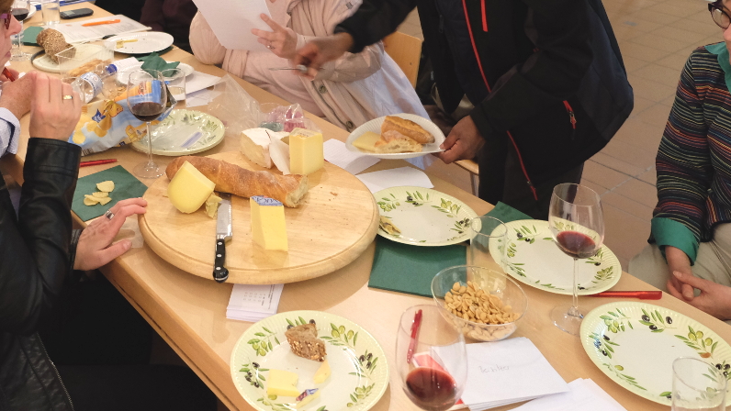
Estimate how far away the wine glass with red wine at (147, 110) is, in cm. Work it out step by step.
Endpoints: (149, 71), (141, 177)
Actual size ≈ 26.3 cm
Size in the image = √((149 − 141)² + (177 − 71)²) = 106 px
Focal length ≈ 720 px
Distance from the camera = focal length × actual size / size in the image = 720 × 26.3 / 106 = 178.6 cm
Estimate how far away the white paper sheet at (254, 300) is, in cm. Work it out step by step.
Endpoints: (228, 302), (278, 303)
Actual size ≈ 9.3 cm
Size in the image = √((278 − 228)² + (303 − 302)²) = 50 px
Distance from the camera = focal length × actual size / size in the image = 720 × 9.3 / 50 = 133.9 cm
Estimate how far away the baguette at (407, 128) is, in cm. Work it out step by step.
Endpoints: (381, 128), (434, 137)
Actual size ≈ 14.5 cm
Size in the image = √((434 − 381)² + (137 − 128)²) = 54 px
Distance from the camera = focal length × actual size / size in the image = 720 × 14.5 / 54 = 193.3 cm
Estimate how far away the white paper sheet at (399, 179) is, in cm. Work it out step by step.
Endpoints: (362, 182), (428, 176)
Actual size ≈ 16.6 cm
Size in the image = √((428 − 362)² + (182 − 176)²) = 66 px
Distance from the camera = focal length × actual size / size in the image = 720 × 16.6 / 66 = 181.1 cm
